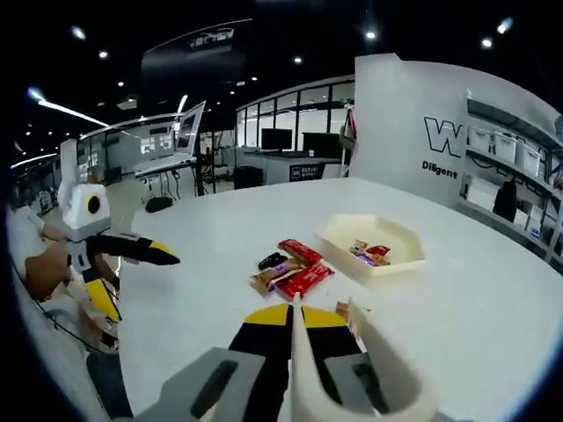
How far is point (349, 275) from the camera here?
10.70 inches

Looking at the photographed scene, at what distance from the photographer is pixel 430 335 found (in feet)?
0.50

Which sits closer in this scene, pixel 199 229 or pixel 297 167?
pixel 199 229

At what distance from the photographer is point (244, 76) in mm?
518

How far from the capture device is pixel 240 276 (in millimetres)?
256

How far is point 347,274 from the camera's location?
274 mm

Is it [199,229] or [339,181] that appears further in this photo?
[339,181]

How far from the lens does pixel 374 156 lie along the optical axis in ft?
7.69

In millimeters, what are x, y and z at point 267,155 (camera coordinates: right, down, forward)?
(-333, -905, 2405)

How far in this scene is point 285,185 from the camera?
788mm

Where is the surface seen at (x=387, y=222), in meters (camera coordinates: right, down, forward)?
(0.226, 0.003, 0.400)

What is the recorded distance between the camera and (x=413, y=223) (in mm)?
486

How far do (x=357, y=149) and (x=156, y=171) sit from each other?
2.57 meters

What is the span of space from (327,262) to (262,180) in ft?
7.85

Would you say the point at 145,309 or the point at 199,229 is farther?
the point at 199,229

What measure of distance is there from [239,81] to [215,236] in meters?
0.58

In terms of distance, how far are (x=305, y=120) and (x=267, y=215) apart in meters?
4.00

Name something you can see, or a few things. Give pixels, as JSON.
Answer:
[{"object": "shallow cream hexagonal tray", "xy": [370, 246]}]
